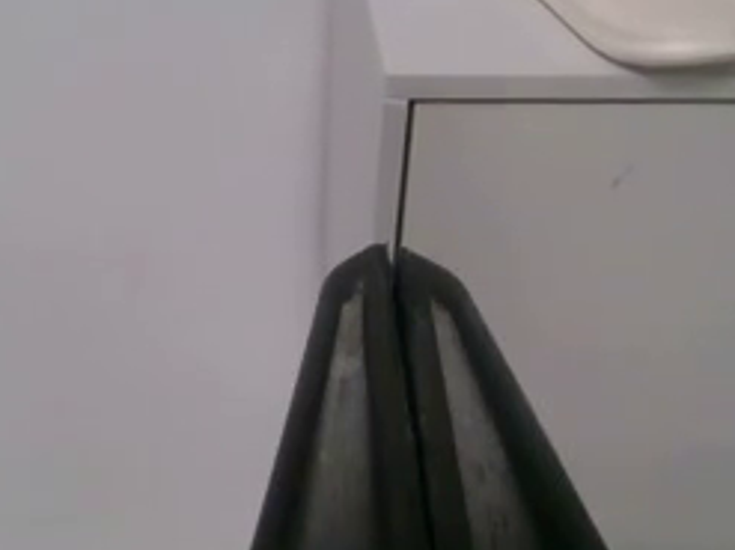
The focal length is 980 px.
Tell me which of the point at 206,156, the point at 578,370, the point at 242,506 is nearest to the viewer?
the point at 578,370

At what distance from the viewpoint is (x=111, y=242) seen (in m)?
0.748

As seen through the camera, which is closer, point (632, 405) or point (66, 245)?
point (632, 405)

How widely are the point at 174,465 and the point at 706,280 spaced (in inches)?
23.75

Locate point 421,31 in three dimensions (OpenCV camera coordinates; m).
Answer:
(0.019, -0.095, 0.387)

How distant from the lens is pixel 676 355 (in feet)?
1.539

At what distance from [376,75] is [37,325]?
20.19 inches

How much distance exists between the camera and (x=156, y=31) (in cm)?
65.5

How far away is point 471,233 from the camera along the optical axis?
1.331 feet

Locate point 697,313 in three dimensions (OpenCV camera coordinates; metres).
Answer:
(0.150, 0.018, 0.454)

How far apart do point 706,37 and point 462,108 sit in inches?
3.71

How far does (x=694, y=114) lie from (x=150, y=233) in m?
0.470

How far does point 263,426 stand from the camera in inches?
34.07

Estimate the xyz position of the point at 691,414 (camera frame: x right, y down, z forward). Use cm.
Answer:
(16.3, 7.2, 49.9)

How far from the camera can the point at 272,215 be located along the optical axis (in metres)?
0.747

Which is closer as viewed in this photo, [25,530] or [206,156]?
[206,156]

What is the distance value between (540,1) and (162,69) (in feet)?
1.092

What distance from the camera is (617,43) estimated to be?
0.371 meters

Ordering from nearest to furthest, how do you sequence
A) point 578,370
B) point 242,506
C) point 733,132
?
point 733,132 → point 578,370 → point 242,506

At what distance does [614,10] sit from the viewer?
15.10 inches

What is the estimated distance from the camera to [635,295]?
442 millimetres

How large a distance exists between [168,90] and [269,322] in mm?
222

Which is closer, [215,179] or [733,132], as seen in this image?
[733,132]
